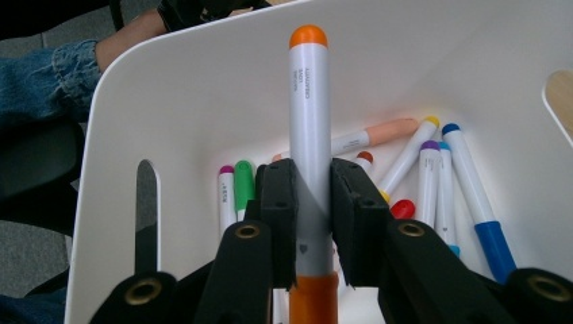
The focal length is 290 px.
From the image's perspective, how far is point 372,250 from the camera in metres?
0.072

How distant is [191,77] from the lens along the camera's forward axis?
19.0 centimetres

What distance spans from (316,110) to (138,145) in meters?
0.132

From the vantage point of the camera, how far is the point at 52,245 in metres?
0.924

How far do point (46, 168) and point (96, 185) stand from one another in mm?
217

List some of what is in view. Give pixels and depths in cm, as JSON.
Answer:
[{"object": "orange-capped marker", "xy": [308, 122], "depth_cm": 9.2}]

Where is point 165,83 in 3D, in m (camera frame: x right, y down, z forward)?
(-0.075, -0.049, 0.183)

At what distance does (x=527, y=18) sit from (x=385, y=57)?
0.262 ft

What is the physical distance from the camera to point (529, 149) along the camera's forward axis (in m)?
0.198

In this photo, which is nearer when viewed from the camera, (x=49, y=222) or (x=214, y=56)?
(x=214, y=56)

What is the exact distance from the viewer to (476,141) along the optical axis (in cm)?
24.7

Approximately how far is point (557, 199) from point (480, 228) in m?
0.054

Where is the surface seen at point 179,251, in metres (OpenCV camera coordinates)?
(-0.071, 0.060, 0.195)

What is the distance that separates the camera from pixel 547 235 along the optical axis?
0.638 ft

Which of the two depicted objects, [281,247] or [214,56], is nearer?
[281,247]

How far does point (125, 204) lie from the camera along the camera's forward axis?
0.510ft

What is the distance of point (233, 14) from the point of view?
0.288 meters

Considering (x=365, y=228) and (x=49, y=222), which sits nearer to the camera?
(x=365, y=228)
